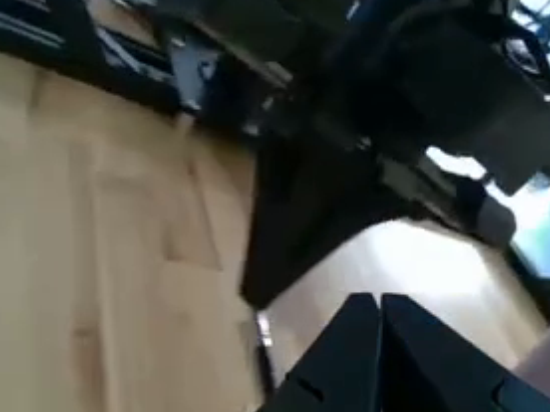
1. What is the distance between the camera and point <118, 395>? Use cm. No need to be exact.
32 cm
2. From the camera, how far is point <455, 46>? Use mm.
226 mm
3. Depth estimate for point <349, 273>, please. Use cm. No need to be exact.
53 cm
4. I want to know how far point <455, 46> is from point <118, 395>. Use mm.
228 mm
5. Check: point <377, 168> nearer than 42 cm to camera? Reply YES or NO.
YES
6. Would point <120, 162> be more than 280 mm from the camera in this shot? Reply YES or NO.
YES
